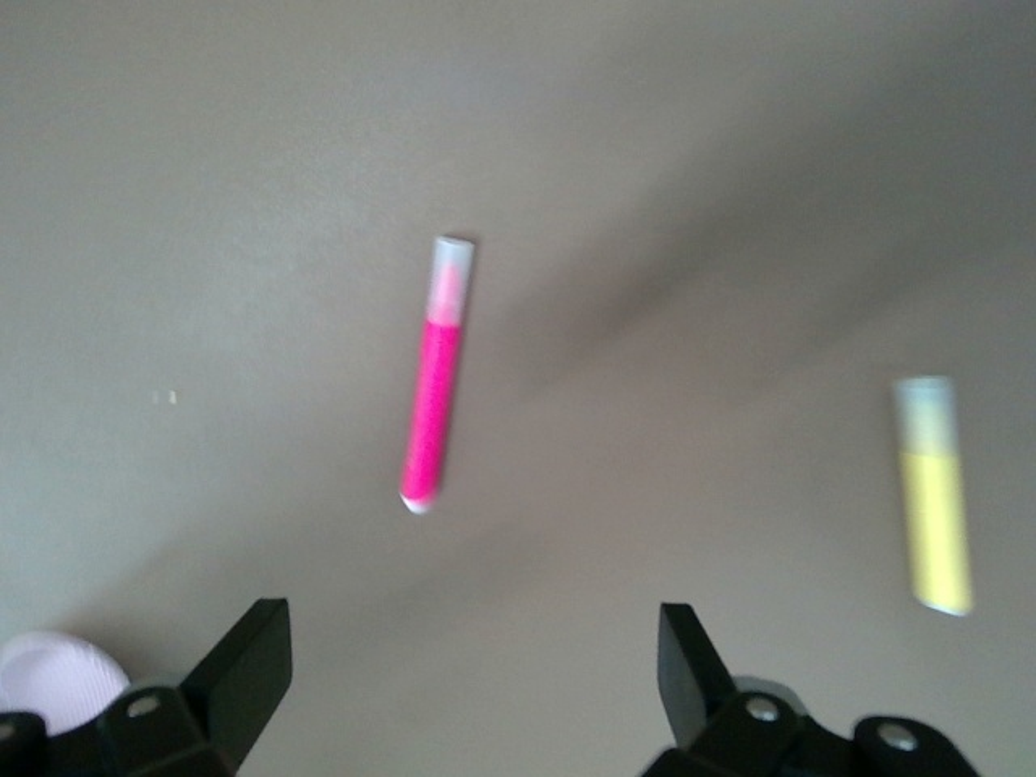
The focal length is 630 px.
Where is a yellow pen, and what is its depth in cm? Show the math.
Pixel: (934, 496)
Opposite edges: (902, 499), (963, 494)
Apparent span = √((963 − 902)² + (499 − 494)²) = 61 px
Real span ≈ 3.0 cm
Depth = focal length × real span ÷ apparent span = 630 × 3.0 ÷ 61 = 31.0 cm
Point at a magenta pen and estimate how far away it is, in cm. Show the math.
Pixel: (434, 376)
Opposite edges: (419, 372), (457, 378)
Apparent span = √((457 − 419)² + (378 − 372)²) = 38 px
Real span ≈ 1.8 cm
Depth = focal length × real span ÷ apparent span = 630 × 1.8 ÷ 38 = 29.8 cm
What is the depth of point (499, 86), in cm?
25.1
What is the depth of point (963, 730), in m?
0.369
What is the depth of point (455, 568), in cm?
34.1
